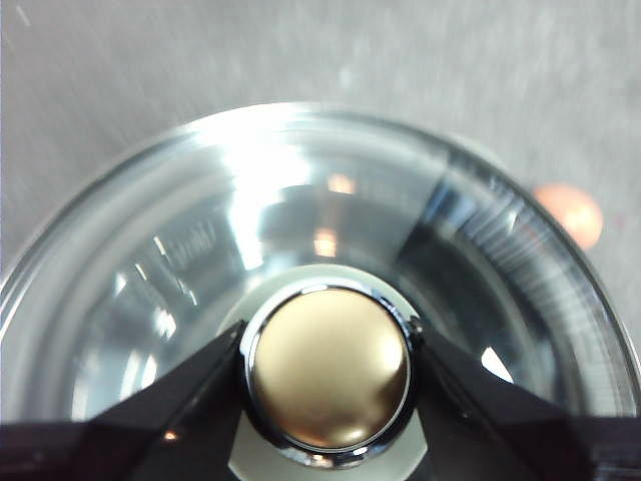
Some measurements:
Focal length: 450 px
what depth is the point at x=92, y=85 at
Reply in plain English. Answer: It's 39.3 centimetres away.
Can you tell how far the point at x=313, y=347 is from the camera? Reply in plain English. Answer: Roughly 10.3 centimetres from the viewpoint.
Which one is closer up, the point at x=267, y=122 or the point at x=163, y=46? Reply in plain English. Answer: The point at x=267, y=122 is in front.
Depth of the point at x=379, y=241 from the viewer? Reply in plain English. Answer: The point at x=379, y=241 sits about 19.9 centimetres away.
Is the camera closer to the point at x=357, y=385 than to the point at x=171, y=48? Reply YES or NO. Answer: YES
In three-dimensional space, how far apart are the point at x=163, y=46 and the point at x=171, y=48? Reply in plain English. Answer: Roughly 0.7 centimetres in a straight line.
